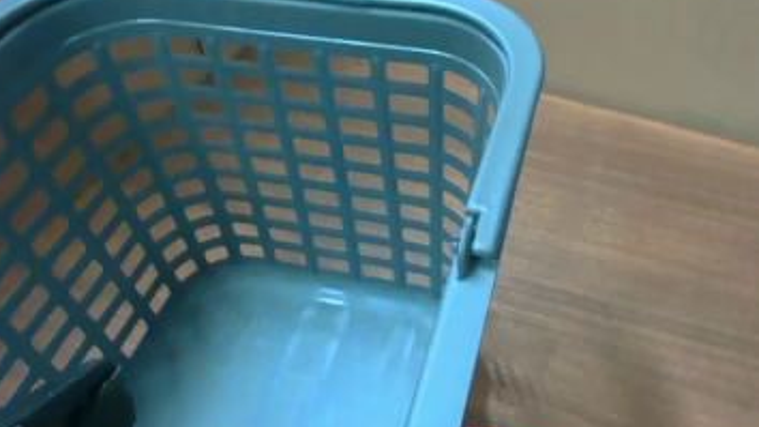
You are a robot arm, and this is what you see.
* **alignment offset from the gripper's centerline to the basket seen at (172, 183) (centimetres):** 21.8 left, then 16.3 down
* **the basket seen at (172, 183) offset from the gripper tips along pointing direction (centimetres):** 35.5
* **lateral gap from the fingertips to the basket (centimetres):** 21.8 left
